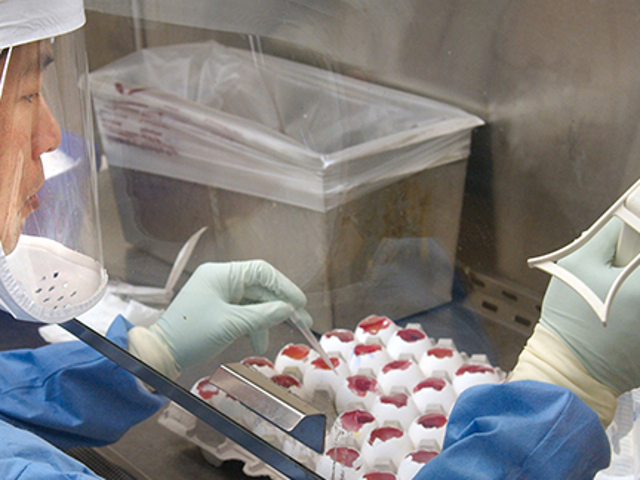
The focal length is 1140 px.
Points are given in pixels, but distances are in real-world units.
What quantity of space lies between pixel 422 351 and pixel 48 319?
41 centimetres

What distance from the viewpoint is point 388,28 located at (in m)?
1.41

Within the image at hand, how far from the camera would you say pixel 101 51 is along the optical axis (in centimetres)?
162

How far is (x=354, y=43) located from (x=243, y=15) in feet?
0.64

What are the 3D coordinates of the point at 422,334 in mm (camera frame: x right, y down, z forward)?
(113, 104, 1270)

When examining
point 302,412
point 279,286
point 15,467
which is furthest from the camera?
point 279,286

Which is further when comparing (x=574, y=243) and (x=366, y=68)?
(x=366, y=68)

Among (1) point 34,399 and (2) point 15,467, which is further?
(1) point 34,399

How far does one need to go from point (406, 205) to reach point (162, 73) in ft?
1.60

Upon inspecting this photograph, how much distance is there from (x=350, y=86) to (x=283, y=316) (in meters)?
0.31

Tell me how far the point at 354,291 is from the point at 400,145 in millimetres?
177

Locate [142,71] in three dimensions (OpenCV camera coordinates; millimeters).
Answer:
(-256, -243, 1651)

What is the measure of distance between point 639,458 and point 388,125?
1.66 feet

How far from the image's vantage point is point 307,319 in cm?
136

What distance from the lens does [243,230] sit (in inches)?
57.5

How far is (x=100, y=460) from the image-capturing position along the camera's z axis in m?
1.67

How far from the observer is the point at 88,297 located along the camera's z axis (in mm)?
1291

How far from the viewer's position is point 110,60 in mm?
1649

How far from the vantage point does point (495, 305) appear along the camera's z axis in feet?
3.84

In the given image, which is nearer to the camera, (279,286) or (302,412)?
(302,412)

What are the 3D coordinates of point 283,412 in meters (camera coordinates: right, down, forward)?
(-0.04, 0.18, 1.17)

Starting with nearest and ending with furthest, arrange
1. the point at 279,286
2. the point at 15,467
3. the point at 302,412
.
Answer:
the point at 15,467 < the point at 302,412 < the point at 279,286

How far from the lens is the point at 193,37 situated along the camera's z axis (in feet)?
5.31
